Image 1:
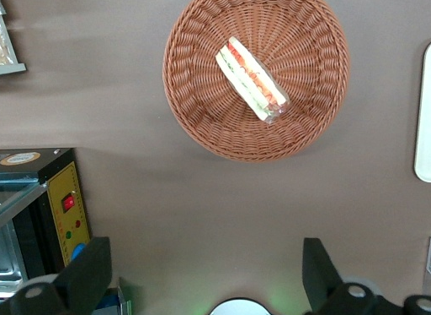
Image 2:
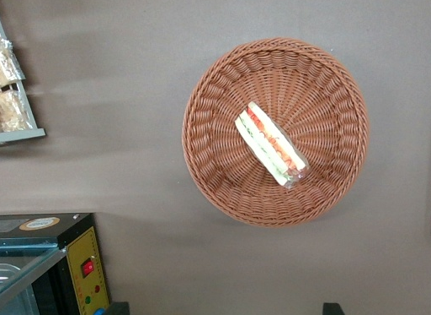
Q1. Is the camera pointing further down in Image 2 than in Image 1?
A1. No

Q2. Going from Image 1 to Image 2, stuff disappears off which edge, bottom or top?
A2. Bottom

